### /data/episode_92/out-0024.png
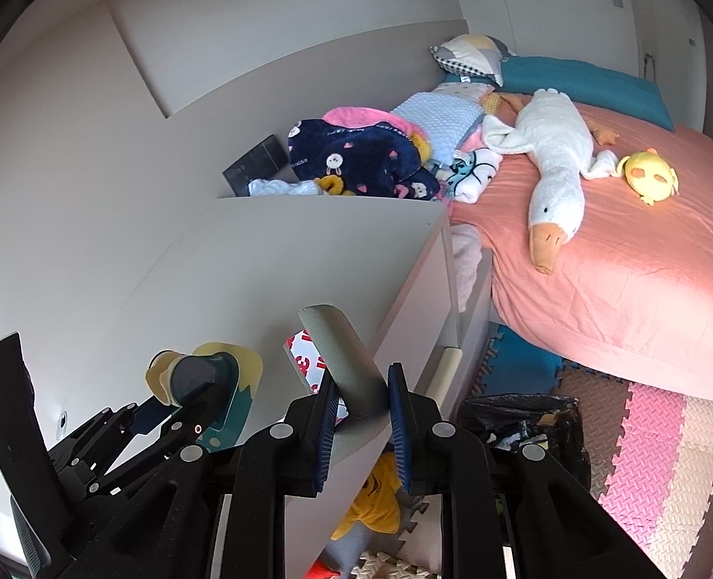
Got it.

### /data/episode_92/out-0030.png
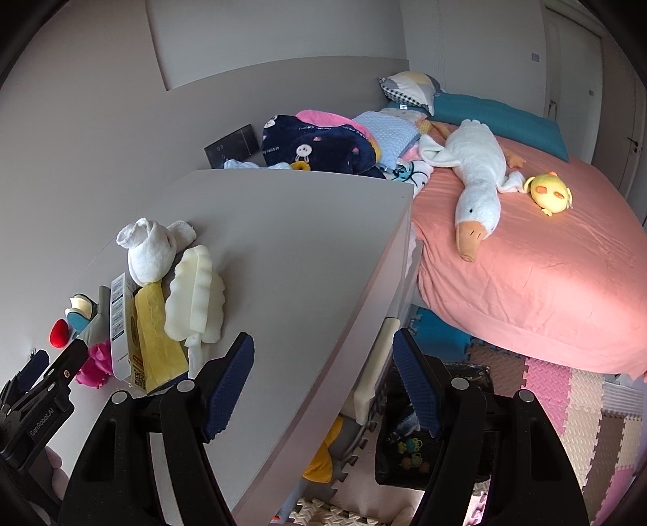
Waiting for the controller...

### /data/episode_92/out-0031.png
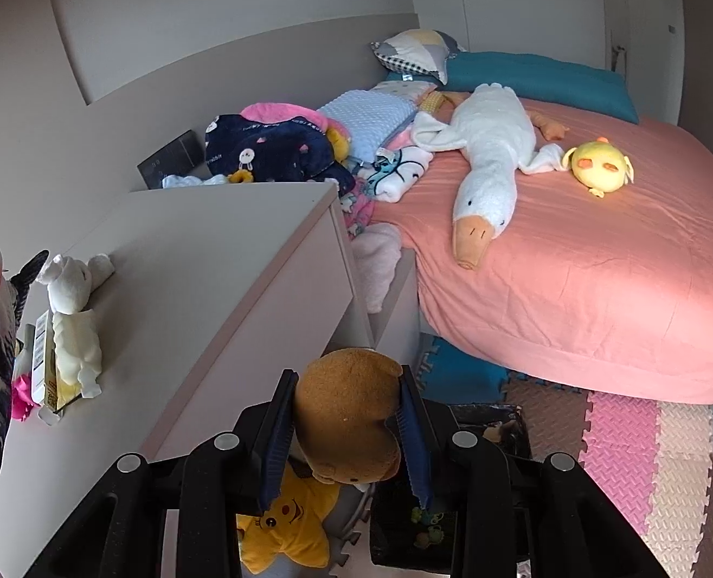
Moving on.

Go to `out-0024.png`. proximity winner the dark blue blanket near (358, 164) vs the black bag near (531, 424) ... The dark blue blanket.
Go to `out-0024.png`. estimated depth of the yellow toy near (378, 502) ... 669 mm.
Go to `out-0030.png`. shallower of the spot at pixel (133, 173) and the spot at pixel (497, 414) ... The spot at pixel (497, 414).
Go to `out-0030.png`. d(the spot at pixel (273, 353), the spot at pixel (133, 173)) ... 484 mm.
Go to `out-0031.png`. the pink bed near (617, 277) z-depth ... 564 mm.
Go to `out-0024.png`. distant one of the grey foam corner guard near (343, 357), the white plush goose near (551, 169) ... The white plush goose.
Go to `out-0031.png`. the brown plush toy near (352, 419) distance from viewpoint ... 99 mm.
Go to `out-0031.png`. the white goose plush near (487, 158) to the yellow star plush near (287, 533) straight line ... 1036 mm.
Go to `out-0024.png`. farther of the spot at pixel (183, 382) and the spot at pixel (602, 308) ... The spot at pixel (602, 308).
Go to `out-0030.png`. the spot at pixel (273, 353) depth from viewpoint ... 175 mm.
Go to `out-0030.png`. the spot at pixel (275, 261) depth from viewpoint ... 241 mm.
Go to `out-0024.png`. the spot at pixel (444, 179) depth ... 709 mm.
